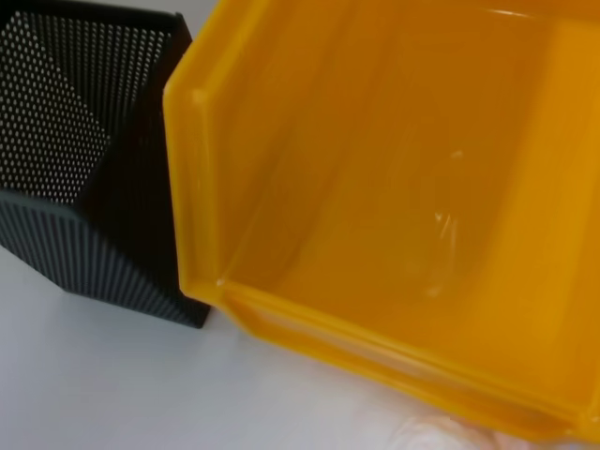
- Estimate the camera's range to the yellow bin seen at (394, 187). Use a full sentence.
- Seen from the camera, the yellow bin seen at (394, 187) lies at a depth of 263 millimetres.
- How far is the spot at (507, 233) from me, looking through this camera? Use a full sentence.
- From where the picture was taken, the spot at (507, 233) is about 245 millimetres away.
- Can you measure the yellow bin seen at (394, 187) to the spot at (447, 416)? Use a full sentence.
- The vector from the yellow bin seen at (394, 187) to the spot at (447, 416) has a length of 102 millimetres.
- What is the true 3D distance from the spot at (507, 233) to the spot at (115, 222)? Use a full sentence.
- The estimated distance from the spot at (115, 222) to the spot at (507, 233) is 163 millimetres.
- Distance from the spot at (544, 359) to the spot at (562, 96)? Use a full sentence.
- The real-world distance between the spot at (562, 96) and the spot at (544, 359) is approximately 130 millimetres.
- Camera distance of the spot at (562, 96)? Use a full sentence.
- The z-distance from the camera to the spot at (562, 96) is 274 millimetres.
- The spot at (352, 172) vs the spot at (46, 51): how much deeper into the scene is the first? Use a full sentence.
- Along the optical axis, the spot at (352, 172) is offset behind the spot at (46, 51) by 56 millimetres.
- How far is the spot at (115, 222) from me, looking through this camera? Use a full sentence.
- In this image, the depth of the spot at (115, 222) is roughly 167 millimetres.
